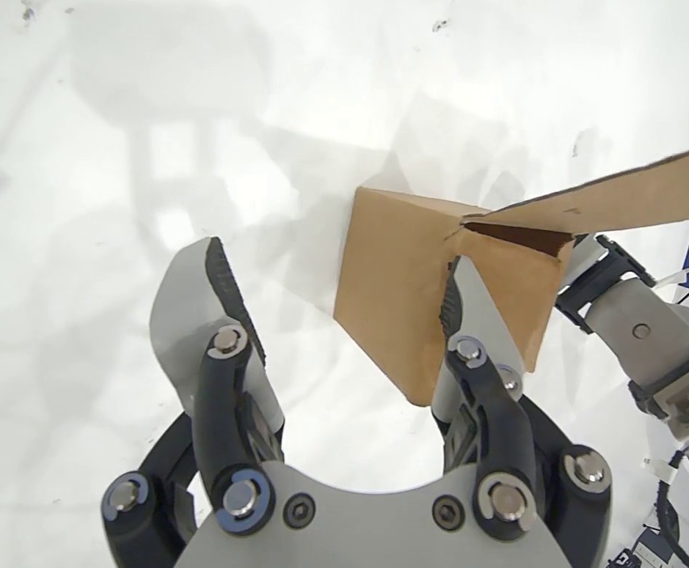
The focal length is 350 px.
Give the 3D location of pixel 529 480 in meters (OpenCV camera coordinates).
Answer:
(0.033, 0.036, 0.061)

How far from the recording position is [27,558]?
0.18 metres

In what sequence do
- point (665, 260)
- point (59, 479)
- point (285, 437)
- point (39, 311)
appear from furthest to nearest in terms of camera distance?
1. point (665, 260)
2. point (285, 437)
3. point (59, 479)
4. point (39, 311)

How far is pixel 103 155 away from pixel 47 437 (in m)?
0.13

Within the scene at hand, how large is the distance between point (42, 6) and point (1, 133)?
4.6 cm

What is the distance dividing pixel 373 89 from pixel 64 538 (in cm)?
29.0

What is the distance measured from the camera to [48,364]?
0.16 meters

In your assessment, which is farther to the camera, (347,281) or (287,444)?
(287,444)

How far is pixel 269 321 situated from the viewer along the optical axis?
7.76 inches

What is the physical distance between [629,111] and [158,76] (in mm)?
355

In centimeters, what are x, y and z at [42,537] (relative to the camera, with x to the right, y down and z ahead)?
(-15.9, 13.4, 18.5)

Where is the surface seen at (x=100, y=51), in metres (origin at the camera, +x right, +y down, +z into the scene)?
(-0.090, -0.085, 0.125)

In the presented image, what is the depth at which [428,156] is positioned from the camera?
0.663 ft

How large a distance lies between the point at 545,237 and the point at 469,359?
0.230 ft

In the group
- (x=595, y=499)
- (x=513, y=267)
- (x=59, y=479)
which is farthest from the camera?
(x=59, y=479)

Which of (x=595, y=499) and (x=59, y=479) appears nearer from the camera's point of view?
(x=595, y=499)

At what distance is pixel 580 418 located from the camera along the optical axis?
0.46 metres

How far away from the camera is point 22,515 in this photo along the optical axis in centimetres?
17.6

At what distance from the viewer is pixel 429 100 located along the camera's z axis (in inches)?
7.44

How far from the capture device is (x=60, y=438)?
0.17 metres

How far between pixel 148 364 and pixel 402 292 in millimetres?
128

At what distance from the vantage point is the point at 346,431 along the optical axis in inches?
10.07

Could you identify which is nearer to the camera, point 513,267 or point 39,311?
point 513,267
